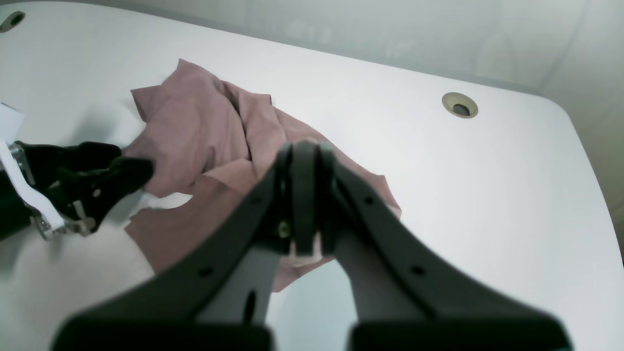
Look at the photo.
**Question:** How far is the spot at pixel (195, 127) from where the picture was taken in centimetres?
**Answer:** approx. 33.3 cm

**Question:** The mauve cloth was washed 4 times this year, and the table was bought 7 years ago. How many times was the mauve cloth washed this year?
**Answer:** 4 times

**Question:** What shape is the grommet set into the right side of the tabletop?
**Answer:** Round

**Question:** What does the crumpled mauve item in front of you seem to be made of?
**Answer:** It seems to be made of soft fabric.

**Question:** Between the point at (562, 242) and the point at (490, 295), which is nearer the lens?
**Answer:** the point at (490, 295)

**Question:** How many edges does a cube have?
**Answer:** 12 edges

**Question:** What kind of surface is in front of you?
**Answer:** It is a smooth white tabletop with a rounded corner.

